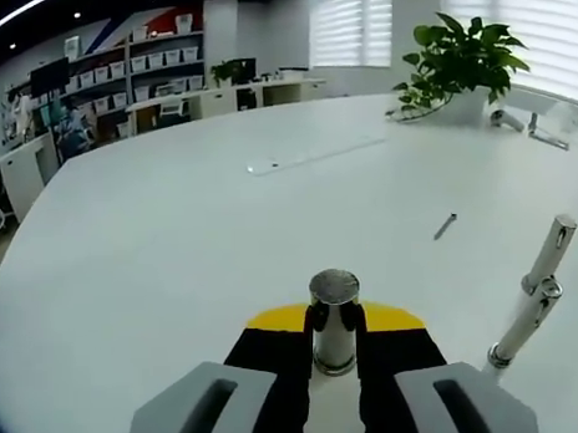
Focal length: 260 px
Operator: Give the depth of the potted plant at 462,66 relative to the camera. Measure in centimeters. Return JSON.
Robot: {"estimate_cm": 54.3}
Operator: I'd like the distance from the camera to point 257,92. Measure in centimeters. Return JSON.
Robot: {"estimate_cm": 381.8}
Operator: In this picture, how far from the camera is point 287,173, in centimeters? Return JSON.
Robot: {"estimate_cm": 36.9}
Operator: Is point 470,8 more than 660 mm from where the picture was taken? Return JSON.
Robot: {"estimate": true}
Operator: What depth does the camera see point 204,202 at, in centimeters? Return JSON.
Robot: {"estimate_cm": 31.2}
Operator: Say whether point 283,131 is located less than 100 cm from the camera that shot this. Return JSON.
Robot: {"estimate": true}
